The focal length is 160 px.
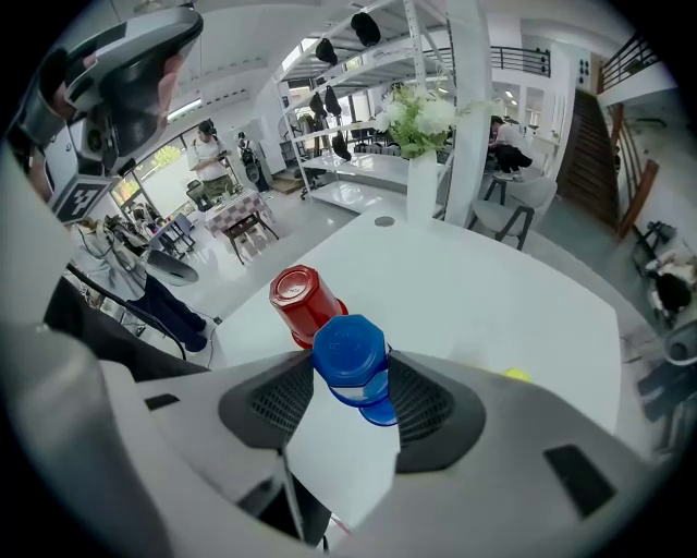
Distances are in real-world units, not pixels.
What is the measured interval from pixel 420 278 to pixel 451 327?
0.112 meters

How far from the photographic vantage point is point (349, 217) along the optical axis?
7.001 feet

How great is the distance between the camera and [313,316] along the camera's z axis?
0.139m

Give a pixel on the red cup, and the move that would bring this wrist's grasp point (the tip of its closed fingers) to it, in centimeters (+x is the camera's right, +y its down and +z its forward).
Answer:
[302, 299], offset (-3.3, -3.3, 2.1)

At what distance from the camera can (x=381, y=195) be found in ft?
6.924

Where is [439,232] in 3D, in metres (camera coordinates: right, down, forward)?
(0.229, -0.109, 0.394)

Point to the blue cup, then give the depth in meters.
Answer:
(351, 355), 0.102 meters

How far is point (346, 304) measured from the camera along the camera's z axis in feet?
0.992

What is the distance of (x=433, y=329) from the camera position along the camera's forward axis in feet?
0.791

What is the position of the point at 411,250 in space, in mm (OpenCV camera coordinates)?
(138, -56, 370)

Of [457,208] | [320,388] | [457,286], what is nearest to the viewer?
[320,388]

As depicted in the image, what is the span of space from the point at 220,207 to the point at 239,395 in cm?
220.3

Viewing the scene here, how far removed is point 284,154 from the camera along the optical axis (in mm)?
4294

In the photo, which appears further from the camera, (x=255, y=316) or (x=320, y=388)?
(x=255, y=316)

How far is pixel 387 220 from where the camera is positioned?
46.6 centimetres

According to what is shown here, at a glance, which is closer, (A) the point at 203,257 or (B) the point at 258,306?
(B) the point at 258,306

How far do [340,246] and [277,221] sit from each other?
248.2cm

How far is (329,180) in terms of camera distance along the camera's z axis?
2.803 metres

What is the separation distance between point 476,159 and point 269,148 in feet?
17.616
